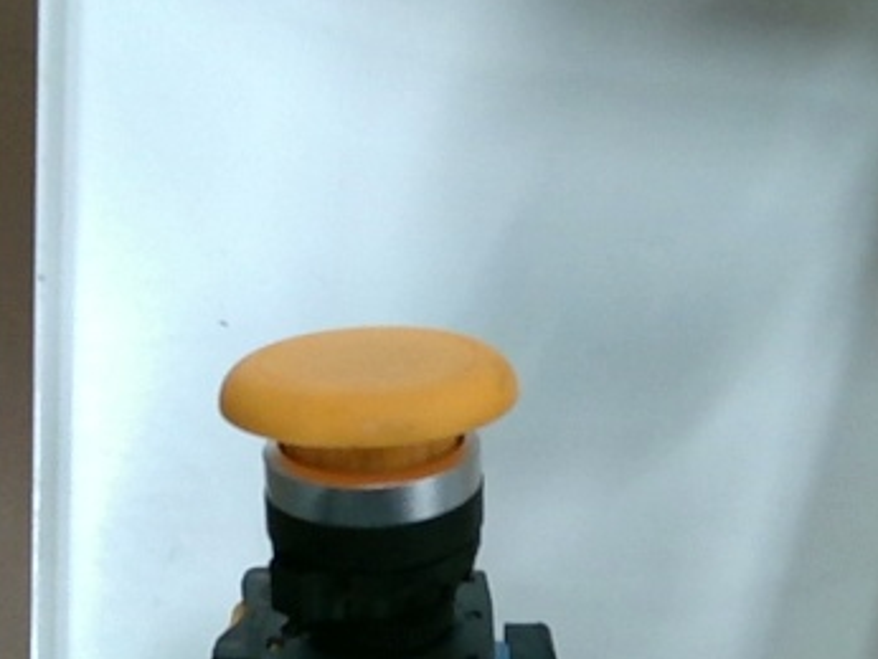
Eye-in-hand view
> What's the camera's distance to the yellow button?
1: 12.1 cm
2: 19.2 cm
1
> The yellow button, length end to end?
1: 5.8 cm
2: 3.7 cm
2
